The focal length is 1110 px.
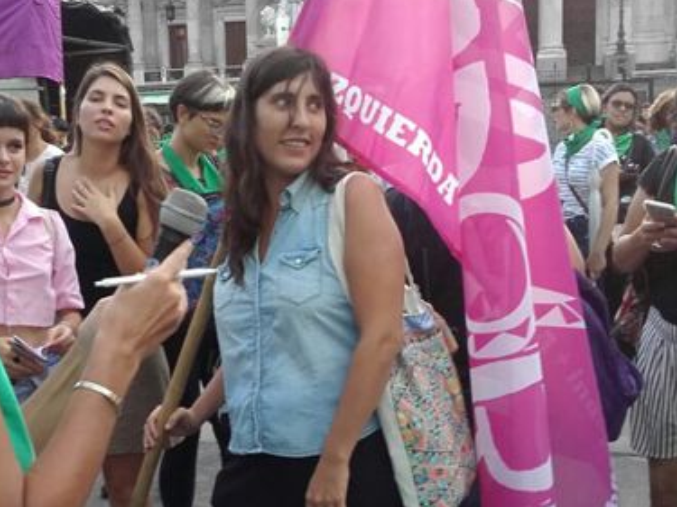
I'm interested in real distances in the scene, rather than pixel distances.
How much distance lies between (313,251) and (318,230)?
0.05 meters

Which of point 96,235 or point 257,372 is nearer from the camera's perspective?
point 257,372

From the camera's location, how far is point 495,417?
2788 millimetres

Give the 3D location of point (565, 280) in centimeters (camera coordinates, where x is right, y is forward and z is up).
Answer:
(59, 297, -7)

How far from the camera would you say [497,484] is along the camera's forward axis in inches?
109

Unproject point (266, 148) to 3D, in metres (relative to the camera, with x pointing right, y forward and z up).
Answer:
(-0.17, 2.55, 0.24)

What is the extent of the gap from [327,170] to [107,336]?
130 cm

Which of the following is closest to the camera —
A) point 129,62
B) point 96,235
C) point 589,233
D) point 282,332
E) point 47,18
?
point 282,332

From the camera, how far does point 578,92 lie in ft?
24.8

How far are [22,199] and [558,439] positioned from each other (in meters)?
1.84

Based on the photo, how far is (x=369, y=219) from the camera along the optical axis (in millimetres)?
2423

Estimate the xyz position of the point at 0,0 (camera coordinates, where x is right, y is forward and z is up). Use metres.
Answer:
(-1.59, 5.15, 1.19)

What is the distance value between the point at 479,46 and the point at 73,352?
1734 millimetres

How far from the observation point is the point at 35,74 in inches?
208

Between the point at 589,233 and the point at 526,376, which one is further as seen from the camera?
the point at 589,233

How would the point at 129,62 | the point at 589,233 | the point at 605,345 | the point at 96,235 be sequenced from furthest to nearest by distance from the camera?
the point at 129,62, the point at 589,233, the point at 96,235, the point at 605,345

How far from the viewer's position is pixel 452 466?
2.49 meters

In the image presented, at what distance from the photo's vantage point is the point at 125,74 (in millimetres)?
3999

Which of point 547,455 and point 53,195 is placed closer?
point 547,455

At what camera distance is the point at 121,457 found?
12.2 ft

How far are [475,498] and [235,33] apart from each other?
52.5 metres

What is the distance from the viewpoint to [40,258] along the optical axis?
3.48 metres

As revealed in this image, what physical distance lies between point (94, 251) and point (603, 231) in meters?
3.99
